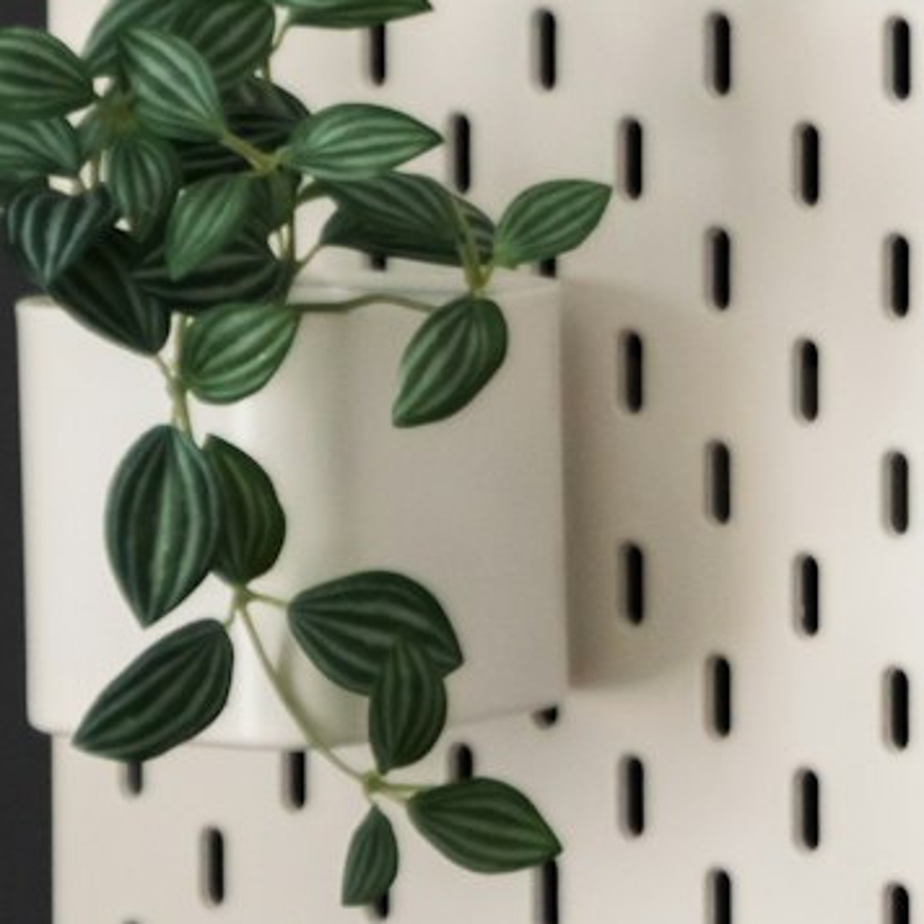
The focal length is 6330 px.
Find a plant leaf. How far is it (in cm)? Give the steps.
Pixel: (159, 522)
Edge pixels: (146, 626), (170, 429)
Size in pixels = √((170 - 146)² + (626 - 429)²) = 198 px
Physical size ≈ 3.7 cm
Distance from the camera = focal length · physical size / size in pixels = 6330 · 3.7 / 198 = 118.3 cm
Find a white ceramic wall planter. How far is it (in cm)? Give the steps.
Pixel: (328, 494)
Edge pixels: (24, 512), (561, 494)
Size in pixels = √((561 - 24)² + (512 - 494)²) = 537 px
Physical size ≈ 10.4 cm
Distance from the camera = focal length · physical size / size in pixels = 6330 · 10.4 / 537 = 122.6 cm
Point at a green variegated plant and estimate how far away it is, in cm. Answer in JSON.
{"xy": [232, 304], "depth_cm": 117.7}
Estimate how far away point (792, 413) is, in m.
1.248
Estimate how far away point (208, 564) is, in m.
1.168
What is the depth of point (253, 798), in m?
1.322
